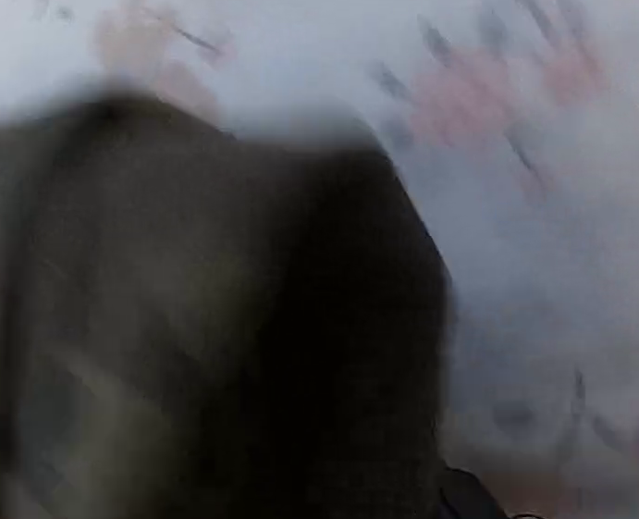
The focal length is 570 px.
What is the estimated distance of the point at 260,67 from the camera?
0.380 feet

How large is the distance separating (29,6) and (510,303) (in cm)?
21.5

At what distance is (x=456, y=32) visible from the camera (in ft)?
0.286

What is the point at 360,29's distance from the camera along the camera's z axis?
0.327 feet

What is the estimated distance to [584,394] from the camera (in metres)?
0.076

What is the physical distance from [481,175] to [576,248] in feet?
0.061

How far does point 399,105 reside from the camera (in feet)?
0.311

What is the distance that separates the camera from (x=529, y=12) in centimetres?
7.9

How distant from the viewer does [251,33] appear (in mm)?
117

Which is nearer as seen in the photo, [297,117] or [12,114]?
[297,117]

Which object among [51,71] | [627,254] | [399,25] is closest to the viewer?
[627,254]

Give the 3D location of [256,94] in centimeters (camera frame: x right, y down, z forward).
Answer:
(-1.2, -3.5, 11.6)

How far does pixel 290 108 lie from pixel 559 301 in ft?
0.207

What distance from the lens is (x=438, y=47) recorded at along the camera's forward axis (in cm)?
9.0

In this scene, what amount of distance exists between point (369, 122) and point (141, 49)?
0.264ft

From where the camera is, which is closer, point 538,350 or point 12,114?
point 538,350

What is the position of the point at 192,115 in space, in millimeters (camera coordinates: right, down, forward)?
(-29, -34, 127)
